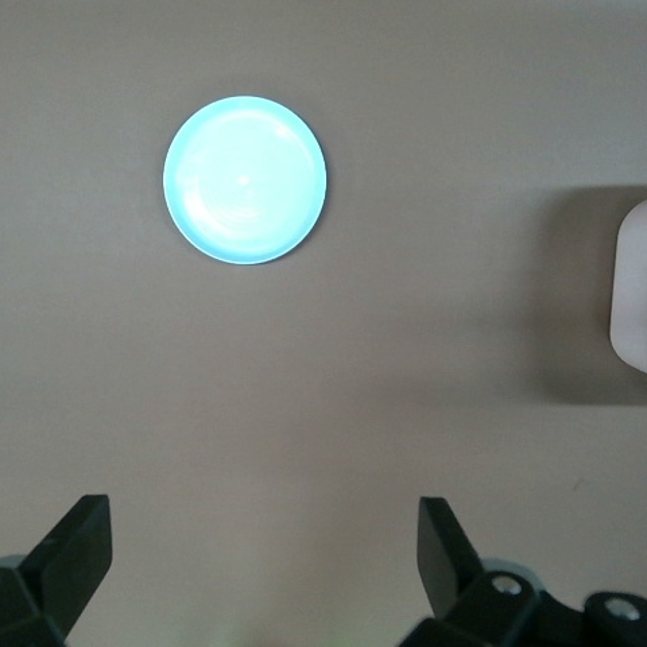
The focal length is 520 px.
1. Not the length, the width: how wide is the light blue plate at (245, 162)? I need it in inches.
Approximately 7.2 in.
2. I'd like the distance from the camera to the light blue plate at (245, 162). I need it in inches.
Approximately 23.4 in.
